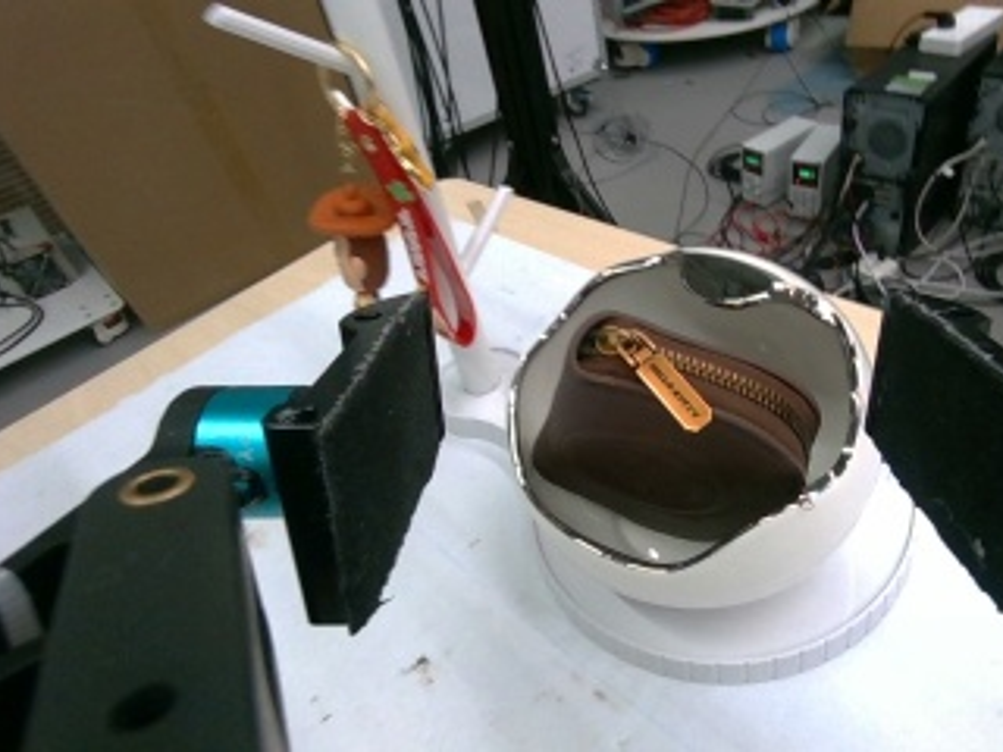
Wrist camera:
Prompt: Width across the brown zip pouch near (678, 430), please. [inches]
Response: I'd put it at 3.1 inches.

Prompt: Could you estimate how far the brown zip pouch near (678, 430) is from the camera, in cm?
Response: The brown zip pouch near (678, 430) sits about 19.5 centimetres away.

